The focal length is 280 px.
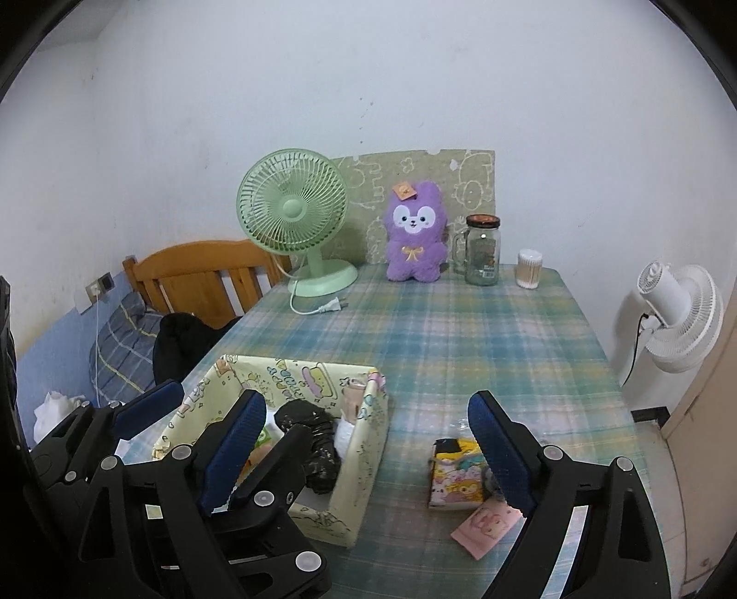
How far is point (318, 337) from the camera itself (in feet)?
1.61

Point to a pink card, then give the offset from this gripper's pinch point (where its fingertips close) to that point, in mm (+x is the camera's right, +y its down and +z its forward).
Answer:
(484,525), offset (106, 153, 61)

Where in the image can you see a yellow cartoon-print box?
[369, 438]

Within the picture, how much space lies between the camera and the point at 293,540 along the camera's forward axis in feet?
0.20

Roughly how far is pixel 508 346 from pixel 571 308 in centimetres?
19.6

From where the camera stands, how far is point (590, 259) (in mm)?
553

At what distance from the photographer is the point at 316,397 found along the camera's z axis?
29.9 centimetres

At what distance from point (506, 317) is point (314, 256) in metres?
0.43

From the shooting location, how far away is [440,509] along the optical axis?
0.22 metres

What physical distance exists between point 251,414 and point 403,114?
64.7 cm

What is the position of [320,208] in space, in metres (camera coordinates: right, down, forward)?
(-0.085, -0.202, 0.500)

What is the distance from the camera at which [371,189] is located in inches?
24.74

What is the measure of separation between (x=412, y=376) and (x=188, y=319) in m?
0.81

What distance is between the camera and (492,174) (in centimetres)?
53.4

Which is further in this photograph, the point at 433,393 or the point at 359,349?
the point at 359,349

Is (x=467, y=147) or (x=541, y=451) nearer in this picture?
(x=541, y=451)

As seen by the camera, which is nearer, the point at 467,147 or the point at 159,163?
the point at 467,147

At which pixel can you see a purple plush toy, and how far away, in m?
(415, 235), 0.568 m

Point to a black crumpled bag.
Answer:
[318,443]

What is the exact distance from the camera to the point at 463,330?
451mm

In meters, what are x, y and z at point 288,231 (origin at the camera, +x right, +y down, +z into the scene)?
(-0.147, -0.162, 0.504)
